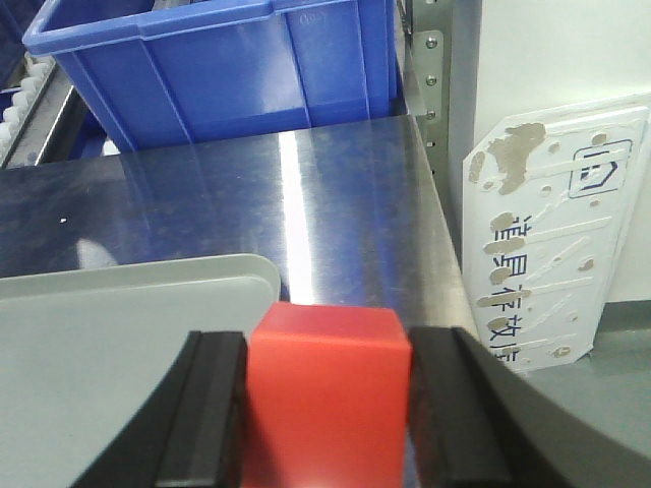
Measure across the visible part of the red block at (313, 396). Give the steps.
Actual size ≈ 3.2 cm
Edges: (248, 394), (406, 400)
Size in the image = √((406 - 248)² + (400 - 394)²) = 158 px
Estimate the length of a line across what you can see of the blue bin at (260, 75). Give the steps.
Actual size ≈ 31.9 cm
Edges: (69, 75), (395, 75)
Size in the image = 395 - 69 = 326 px
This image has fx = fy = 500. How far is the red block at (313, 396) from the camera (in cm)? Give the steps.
Depth = focal length · actual size / size in the image = 500 · 3.2 / 158 = 10.1 cm
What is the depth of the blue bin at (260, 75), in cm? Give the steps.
Depth = focal length · actual size / size in the image = 500 · 31.9 / 326 = 48.9 cm
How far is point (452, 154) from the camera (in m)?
0.85
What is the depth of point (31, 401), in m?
0.33
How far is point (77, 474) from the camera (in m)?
0.29
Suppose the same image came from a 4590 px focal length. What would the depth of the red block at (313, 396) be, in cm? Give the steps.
Depth = focal length · actual size / size in the image = 4590 · 3.2 / 158 = 93.0 cm
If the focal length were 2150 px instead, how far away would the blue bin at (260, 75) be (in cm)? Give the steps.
Depth = focal length · actual size / size in the image = 2150 · 31.9 / 326 = 210.4 cm
